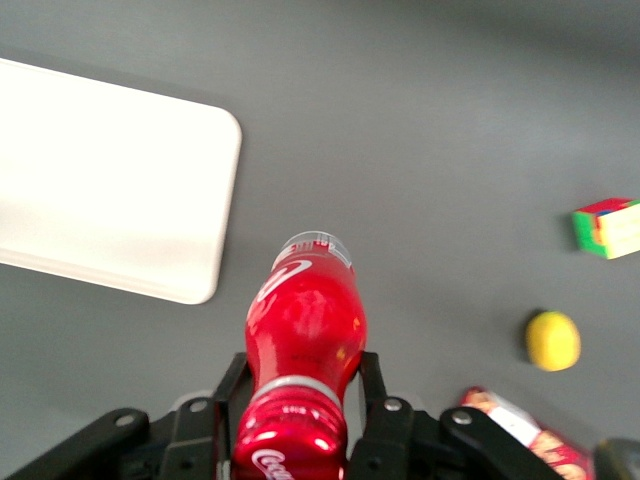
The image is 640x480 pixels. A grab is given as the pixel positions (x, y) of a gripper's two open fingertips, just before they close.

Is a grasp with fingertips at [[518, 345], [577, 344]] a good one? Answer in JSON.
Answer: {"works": true}

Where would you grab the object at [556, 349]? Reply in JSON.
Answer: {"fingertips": [[531, 363], [566, 312]]}

